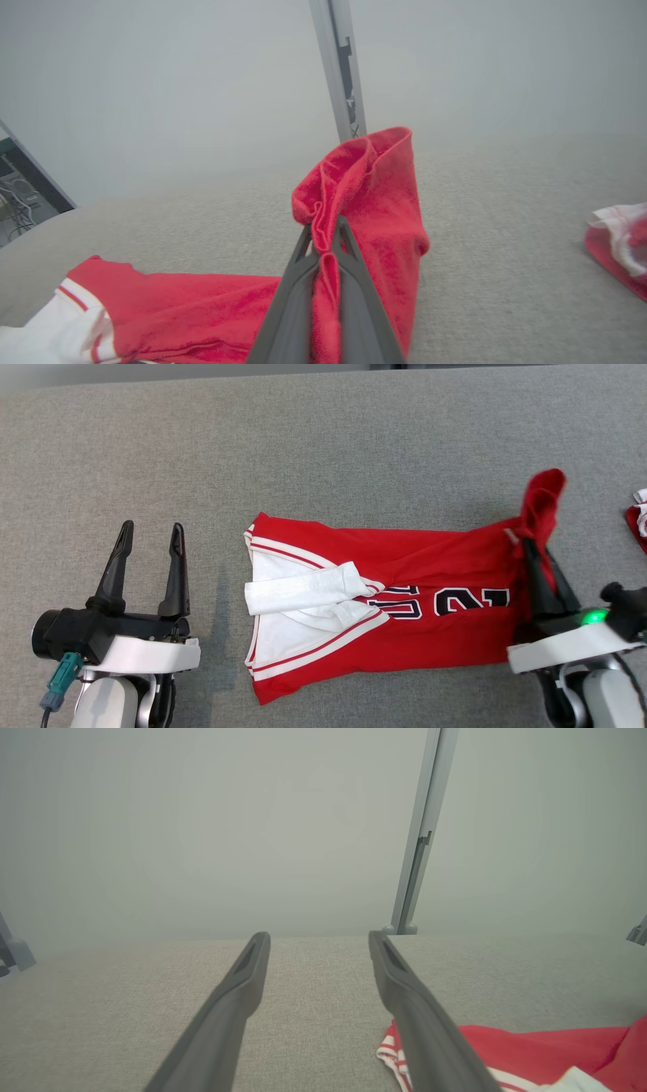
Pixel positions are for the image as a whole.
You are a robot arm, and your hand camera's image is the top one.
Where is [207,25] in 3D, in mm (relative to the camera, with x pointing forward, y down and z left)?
(533, -386, 248)

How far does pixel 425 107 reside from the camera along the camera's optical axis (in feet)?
1.882

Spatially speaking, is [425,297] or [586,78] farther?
[586,78]

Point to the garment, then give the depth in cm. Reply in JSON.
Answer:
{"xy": [374, 203], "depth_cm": 13.3}

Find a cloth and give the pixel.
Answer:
[619, 243]

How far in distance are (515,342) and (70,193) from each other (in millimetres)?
1224

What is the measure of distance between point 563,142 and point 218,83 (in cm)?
65.7

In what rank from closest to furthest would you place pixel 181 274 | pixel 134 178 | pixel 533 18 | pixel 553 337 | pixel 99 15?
1. pixel 553 337
2. pixel 181 274
3. pixel 533 18
4. pixel 99 15
5. pixel 134 178

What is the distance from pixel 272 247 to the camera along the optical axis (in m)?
0.231

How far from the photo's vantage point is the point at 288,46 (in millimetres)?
539

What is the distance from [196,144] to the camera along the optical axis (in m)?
0.695

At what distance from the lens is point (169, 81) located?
23.92 inches

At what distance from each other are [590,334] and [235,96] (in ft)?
2.258

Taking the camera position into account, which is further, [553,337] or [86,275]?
[86,275]

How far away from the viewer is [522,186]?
0.752 ft

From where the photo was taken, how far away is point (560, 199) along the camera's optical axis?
205mm

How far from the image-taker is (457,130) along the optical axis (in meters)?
0.591

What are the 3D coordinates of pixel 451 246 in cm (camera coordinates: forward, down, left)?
(18.9, 3.4, -9.9)

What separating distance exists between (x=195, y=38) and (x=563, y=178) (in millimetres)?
696
